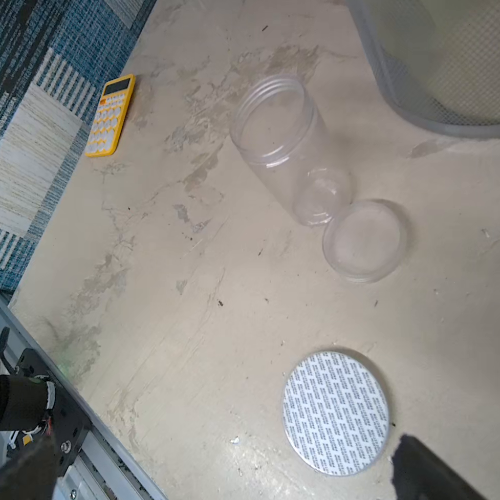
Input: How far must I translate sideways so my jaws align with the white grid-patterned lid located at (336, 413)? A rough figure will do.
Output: 9 cm to the right.
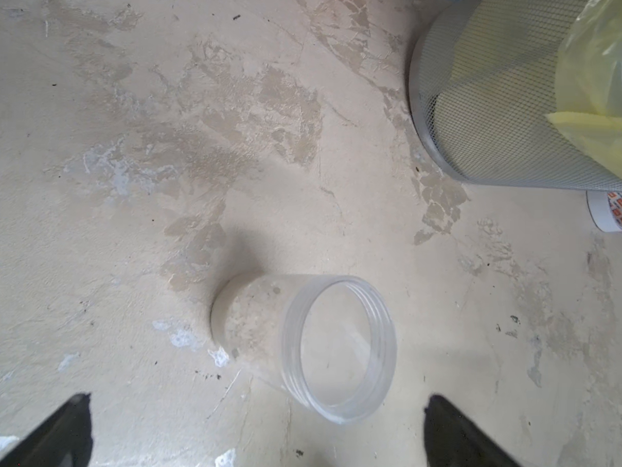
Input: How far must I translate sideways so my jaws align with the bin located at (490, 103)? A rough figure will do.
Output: 22 cm to the right.
